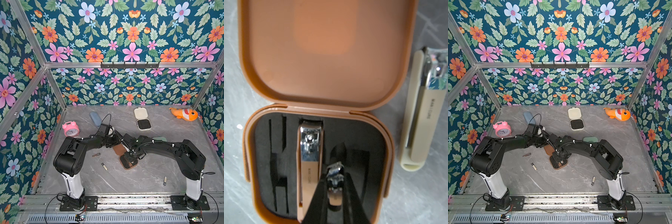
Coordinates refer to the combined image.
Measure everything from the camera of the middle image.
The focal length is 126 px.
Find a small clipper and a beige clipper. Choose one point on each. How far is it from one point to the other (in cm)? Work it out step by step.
Small clipper: at (335, 186), depth ~ 8.8 cm
Beige clipper: at (425, 108), depth ~ 8.6 cm
Difference across the image ~ 8.0 cm
Depth difference = 8.8 - 8.6 = 0.2 cm
Total distance = sqrt(difference across the image**2 + depth difference**2) = sqrt(8.0**2 + 0.2**2) = 8.0 cm
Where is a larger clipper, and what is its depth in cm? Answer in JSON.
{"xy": [310, 155], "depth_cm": 9.1}
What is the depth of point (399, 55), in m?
0.074
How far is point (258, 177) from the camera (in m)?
0.106
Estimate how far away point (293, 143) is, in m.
0.094
